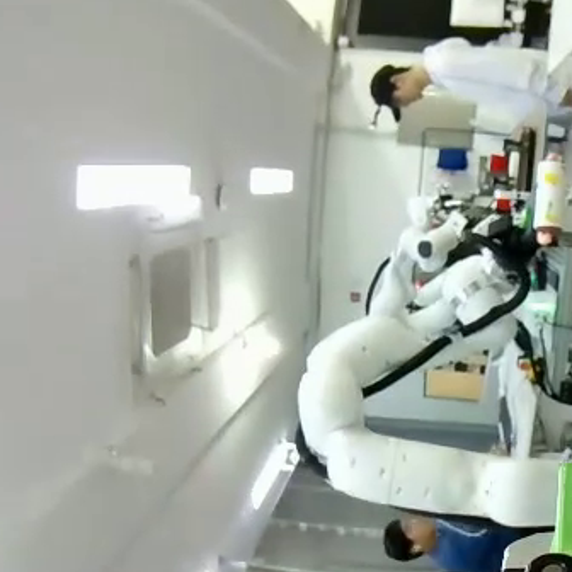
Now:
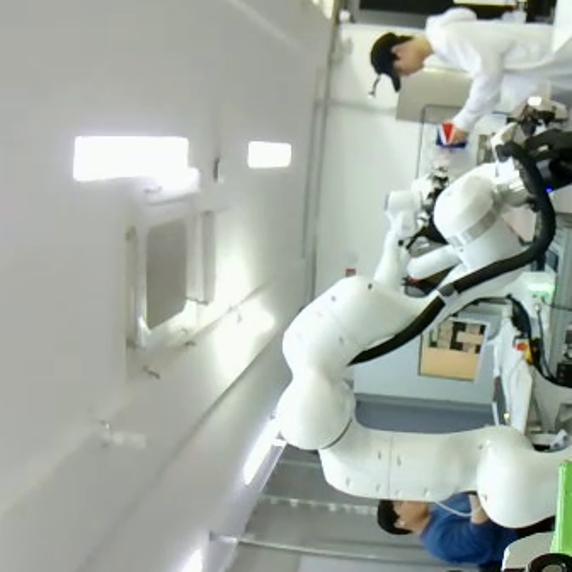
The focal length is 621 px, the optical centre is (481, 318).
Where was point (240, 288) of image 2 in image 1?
[245, 314]
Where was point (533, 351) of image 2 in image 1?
[536, 370]
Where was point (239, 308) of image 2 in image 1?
[244, 334]
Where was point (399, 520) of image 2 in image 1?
[411, 546]
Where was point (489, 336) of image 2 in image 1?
[493, 356]
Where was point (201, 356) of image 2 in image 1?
[207, 382]
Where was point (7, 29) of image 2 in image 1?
[8, 60]
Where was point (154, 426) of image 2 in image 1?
[161, 452]
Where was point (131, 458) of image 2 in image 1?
[139, 484]
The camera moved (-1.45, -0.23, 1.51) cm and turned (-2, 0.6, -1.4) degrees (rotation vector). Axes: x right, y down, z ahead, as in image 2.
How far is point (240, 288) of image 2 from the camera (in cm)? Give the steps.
Match in image 1: (245, 314)
Lens distortion: too large to triangulate
Depth: about 380.2 cm
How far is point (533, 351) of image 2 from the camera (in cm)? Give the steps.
Match in image 1: (536, 370)
Lens distortion: small
With the camera's turn undone = (536, 370) rotated by (2, -0.6, 1.4) degrees = (528, 349)
Disparity in x = 528 - 533 = -5 px, too small to triangulate
Depth: about 247.8 cm
